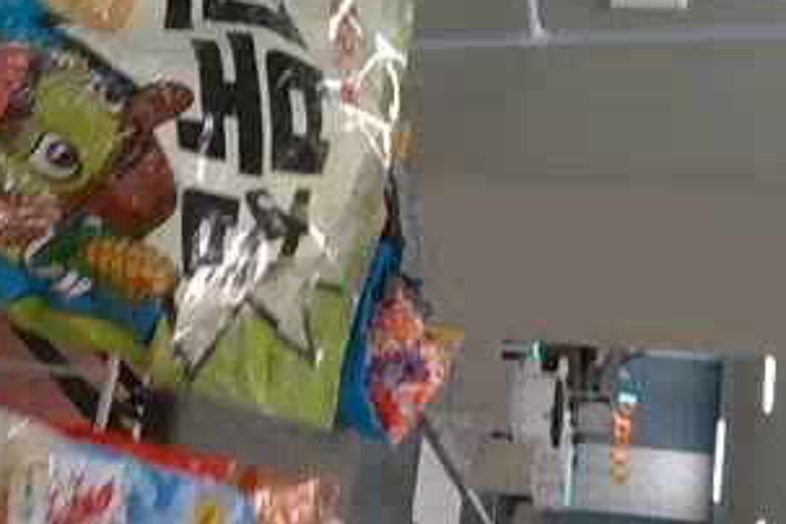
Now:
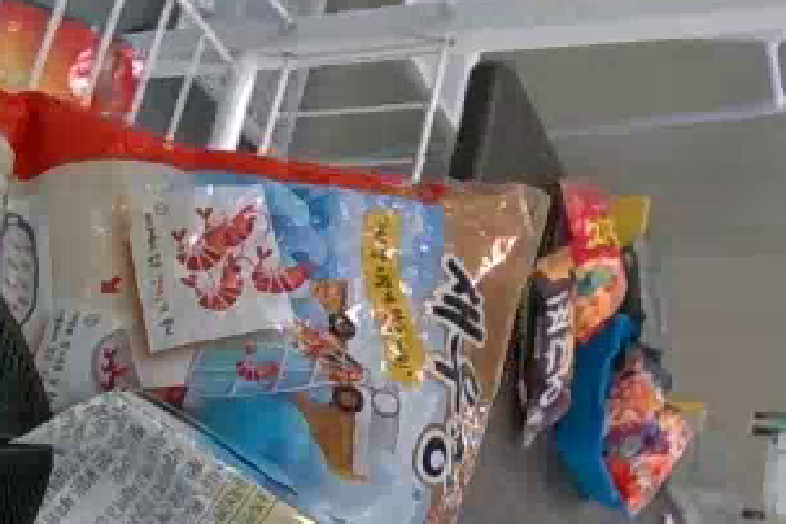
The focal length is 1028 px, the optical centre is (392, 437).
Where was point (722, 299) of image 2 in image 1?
[478, 228]
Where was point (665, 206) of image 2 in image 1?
[425, 133]
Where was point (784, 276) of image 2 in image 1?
[537, 207]
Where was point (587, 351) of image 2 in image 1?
hidden
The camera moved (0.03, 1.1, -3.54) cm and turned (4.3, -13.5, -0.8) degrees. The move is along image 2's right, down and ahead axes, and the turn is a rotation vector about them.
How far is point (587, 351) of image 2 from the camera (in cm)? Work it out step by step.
Same point in image 1: hidden, so can't triangulate
Depth ≈ 146.4 cm
